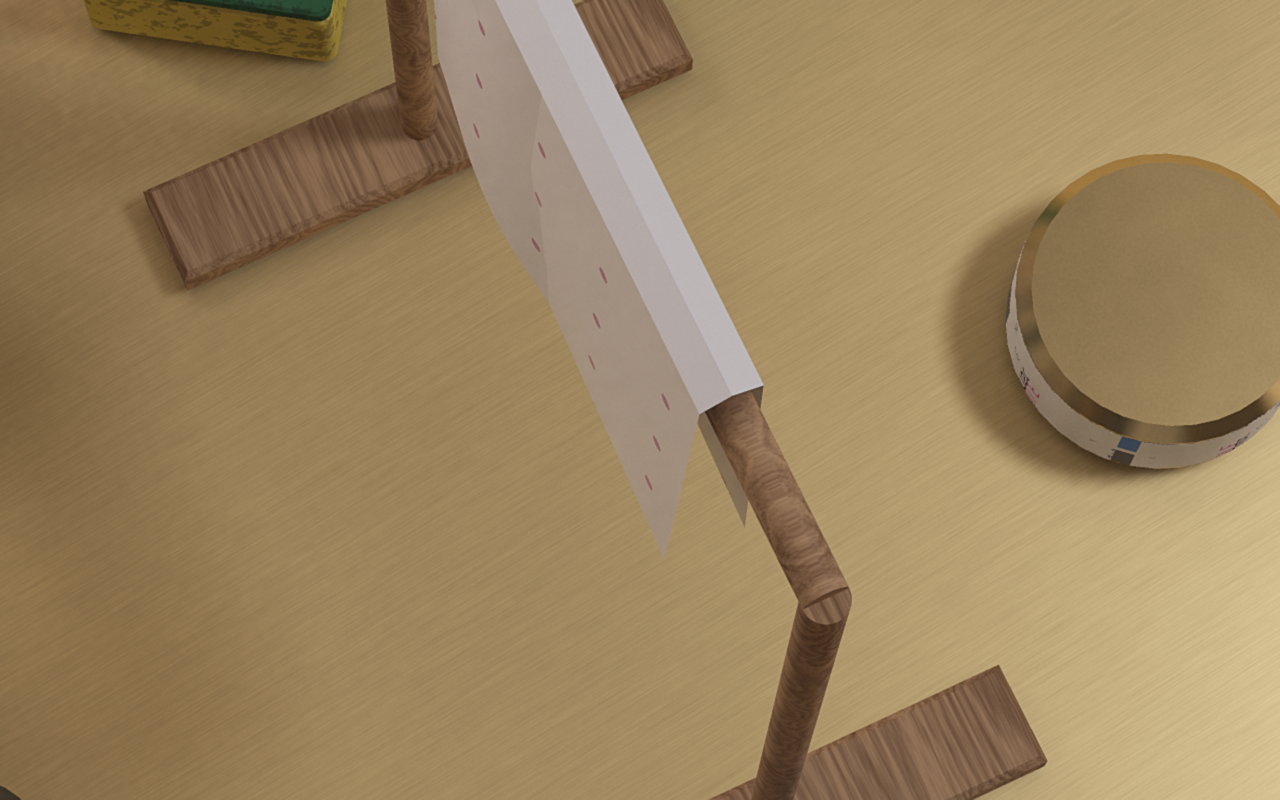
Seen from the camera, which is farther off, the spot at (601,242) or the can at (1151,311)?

the can at (1151,311)

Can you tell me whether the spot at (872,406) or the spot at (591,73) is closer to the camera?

the spot at (591,73)

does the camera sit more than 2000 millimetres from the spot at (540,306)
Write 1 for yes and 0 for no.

0

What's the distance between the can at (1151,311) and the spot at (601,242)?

301 millimetres

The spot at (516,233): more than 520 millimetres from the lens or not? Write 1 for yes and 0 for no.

1

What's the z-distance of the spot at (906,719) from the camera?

1091 millimetres

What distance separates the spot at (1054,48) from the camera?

1159 millimetres

